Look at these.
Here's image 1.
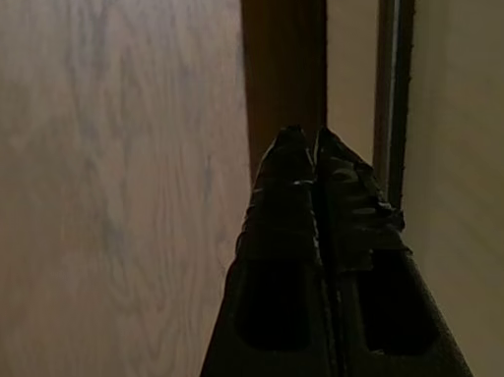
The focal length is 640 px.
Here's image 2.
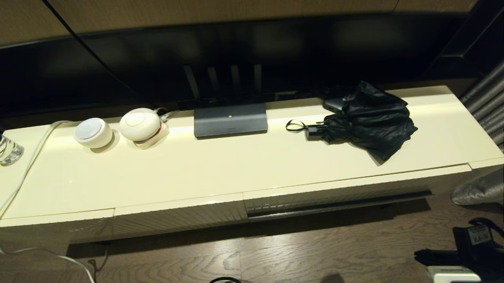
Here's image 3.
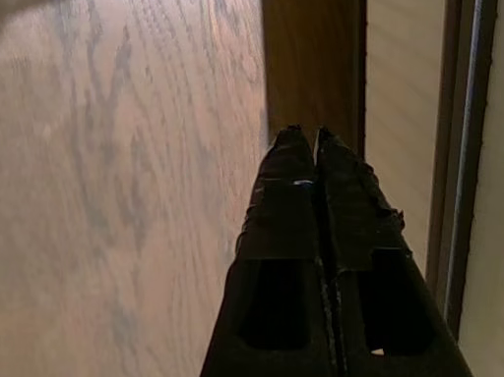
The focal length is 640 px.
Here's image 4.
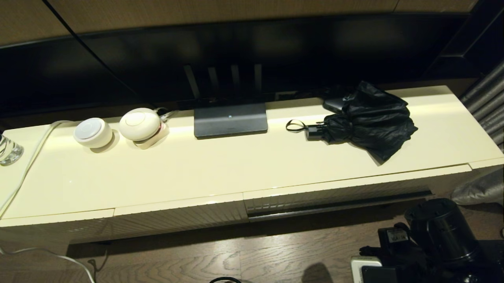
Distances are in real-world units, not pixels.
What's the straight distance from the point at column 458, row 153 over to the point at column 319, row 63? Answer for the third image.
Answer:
Estimated: 11.2 inches.
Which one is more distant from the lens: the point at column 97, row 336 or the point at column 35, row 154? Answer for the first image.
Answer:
The point at column 97, row 336 is further.
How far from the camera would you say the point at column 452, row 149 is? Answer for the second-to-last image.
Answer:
12.1 inches, roughly.
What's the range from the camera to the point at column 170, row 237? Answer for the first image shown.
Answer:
I'd say 28.7 inches.
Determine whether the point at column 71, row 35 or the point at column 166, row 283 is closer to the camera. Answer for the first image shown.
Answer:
It looks like the point at column 71, row 35 is nearer.
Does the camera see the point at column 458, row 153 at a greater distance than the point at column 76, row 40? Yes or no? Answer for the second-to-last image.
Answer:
No
